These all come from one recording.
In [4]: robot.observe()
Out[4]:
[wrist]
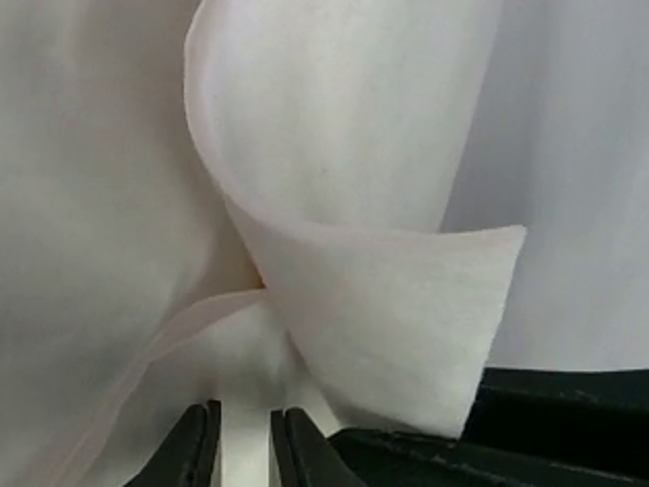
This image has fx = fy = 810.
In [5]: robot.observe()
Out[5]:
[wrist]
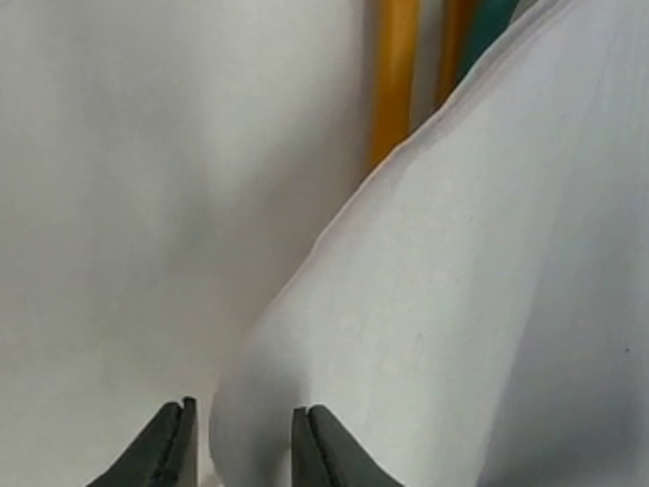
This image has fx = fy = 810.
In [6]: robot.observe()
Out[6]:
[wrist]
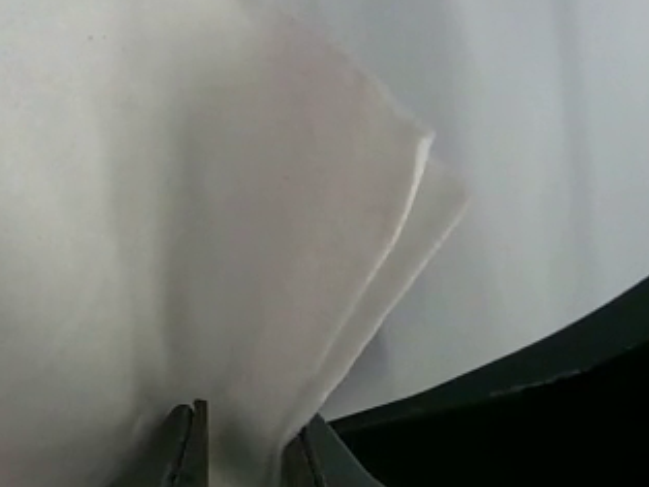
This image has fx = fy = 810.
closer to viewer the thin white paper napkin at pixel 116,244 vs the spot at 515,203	the thin white paper napkin at pixel 116,244
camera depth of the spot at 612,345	0.157 m
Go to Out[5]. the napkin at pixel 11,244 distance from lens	0.151 m
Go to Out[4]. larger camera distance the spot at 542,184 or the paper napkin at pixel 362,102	the spot at 542,184
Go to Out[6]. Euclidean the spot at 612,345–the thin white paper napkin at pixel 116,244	0.094 m
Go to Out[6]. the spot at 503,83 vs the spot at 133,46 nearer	the spot at 133,46
